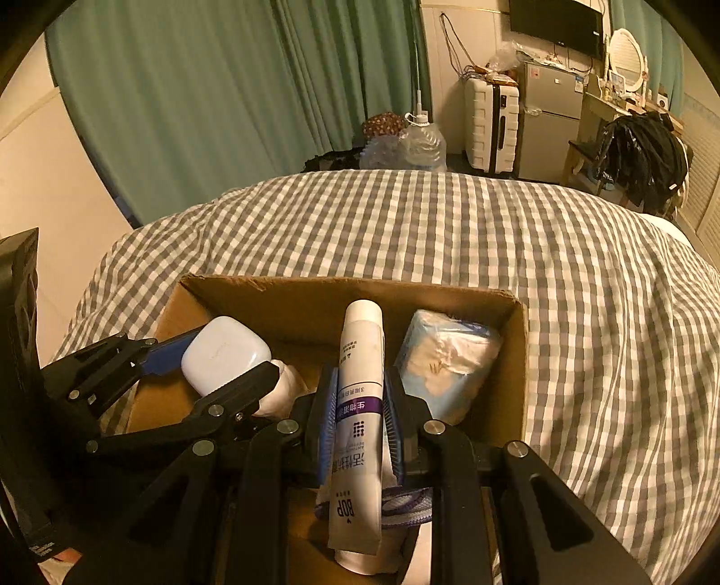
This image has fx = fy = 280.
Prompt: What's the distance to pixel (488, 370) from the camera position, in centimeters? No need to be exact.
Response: 14 cm

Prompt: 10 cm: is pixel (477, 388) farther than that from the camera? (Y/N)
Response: Y

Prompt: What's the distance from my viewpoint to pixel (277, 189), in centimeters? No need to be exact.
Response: 38 cm

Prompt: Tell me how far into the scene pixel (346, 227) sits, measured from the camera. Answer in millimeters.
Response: 302 mm

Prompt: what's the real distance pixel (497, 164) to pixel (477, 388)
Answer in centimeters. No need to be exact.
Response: 174 cm

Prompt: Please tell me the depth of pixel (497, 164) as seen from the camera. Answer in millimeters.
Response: 1405 mm

